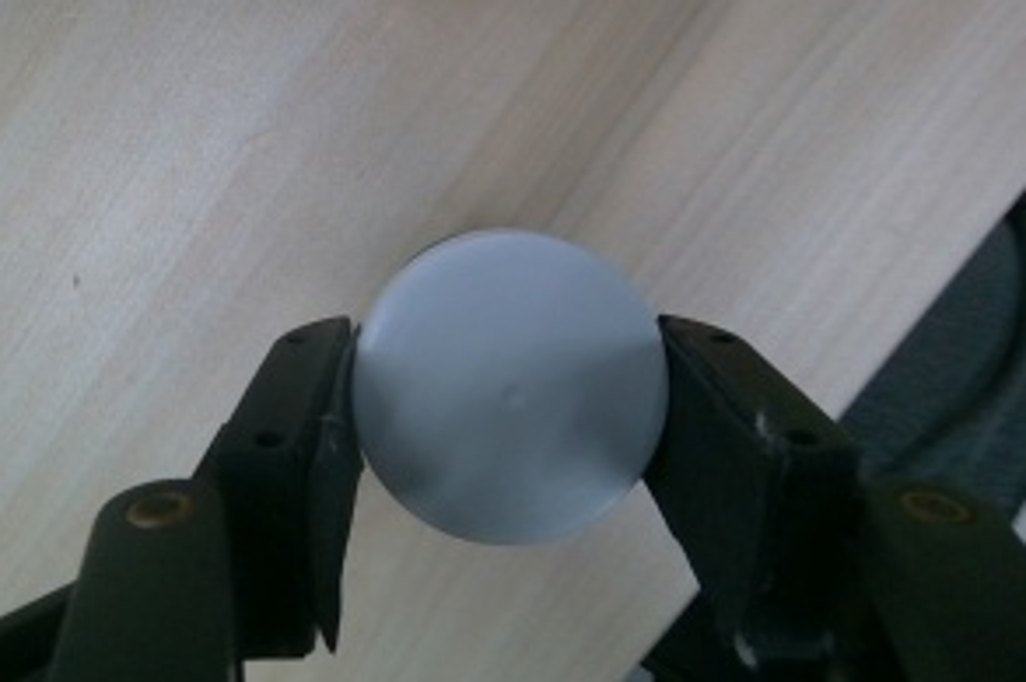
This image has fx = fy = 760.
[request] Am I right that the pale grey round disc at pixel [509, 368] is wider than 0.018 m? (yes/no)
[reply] yes
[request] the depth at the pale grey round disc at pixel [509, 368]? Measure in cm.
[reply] approximately 9.3 cm
